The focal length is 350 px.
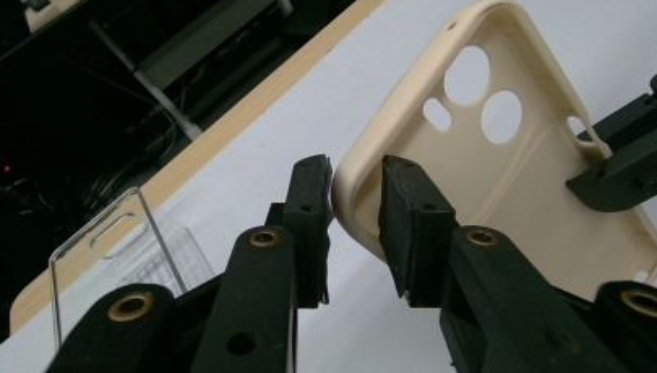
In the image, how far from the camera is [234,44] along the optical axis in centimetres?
205.9

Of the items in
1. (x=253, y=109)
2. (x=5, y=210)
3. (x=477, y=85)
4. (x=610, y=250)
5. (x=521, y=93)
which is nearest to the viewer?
(x=521, y=93)

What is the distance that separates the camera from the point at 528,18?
9.7cm

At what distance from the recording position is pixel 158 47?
161.1cm

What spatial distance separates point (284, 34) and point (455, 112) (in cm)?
105.4

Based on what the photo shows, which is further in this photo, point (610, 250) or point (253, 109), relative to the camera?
point (253, 109)

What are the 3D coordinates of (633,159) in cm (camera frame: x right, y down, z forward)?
(10.8, -1.0, 12.3)

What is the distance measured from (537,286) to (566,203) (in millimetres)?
98

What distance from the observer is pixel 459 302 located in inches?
2.81

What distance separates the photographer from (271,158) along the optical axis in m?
0.393

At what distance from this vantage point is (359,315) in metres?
0.253

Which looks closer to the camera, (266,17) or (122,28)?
(122,28)

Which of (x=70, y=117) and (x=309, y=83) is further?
(x=70, y=117)

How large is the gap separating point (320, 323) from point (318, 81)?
0.975 ft

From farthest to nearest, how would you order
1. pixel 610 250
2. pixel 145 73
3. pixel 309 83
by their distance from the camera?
pixel 145 73 > pixel 309 83 > pixel 610 250

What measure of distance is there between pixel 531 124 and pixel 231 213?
1.006 feet

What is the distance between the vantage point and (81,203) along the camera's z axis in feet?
5.476

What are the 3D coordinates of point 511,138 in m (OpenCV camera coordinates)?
(0.059, -0.015, 0.112)

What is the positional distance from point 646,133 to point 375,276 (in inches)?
7.15

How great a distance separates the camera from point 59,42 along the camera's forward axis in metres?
0.854

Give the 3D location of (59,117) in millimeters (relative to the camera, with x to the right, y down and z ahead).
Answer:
(-1125, -288, 1472)

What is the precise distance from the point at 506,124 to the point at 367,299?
190mm

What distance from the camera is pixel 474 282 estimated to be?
61mm
